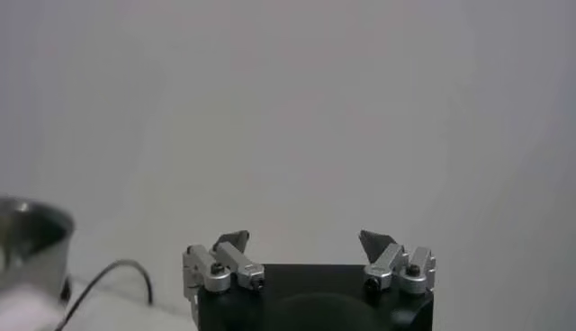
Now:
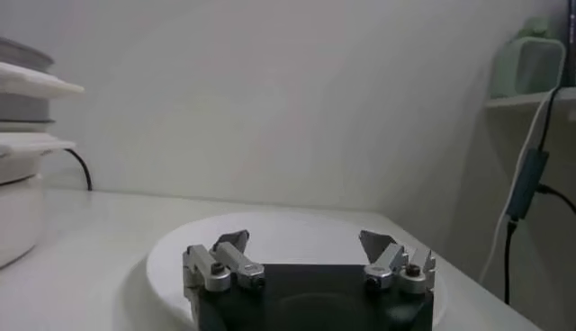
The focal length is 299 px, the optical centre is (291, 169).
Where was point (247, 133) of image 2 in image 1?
hidden
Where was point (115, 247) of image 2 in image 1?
out of view
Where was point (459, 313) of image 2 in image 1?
out of view
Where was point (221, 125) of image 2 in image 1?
hidden
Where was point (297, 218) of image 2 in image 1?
out of view
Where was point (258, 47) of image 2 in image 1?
[361, 175]
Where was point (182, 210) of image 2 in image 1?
out of view
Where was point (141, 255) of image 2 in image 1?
out of view
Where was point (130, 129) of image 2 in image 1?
hidden
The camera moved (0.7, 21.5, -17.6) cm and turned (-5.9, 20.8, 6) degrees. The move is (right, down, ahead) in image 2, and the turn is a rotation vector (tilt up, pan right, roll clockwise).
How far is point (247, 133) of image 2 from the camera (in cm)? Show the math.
Match in image 1: hidden, so can't triangulate
Depth by eye ~ 64.5 cm
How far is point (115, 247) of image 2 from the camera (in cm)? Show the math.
Match in image 1: out of view, so can't triangulate
Depth by eye ~ 36.4 cm
